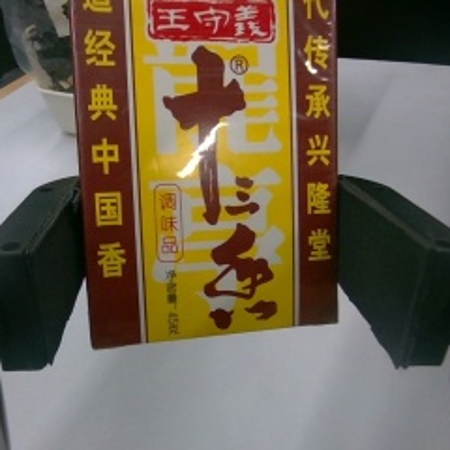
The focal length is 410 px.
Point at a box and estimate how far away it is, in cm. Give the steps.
Location: (207, 102)
Edges: (81, 174), (336, 168)
Span in pixels = √((336 - 81)² + (174 - 168)²) = 255 px
Actual span ≈ 5.7 cm
Depth = focal length · actual span / span in pixels = 410 · 5.7 / 255 = 9.2 cm
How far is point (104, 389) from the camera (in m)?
0.200
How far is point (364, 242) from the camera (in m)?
0.082
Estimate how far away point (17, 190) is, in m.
0.337
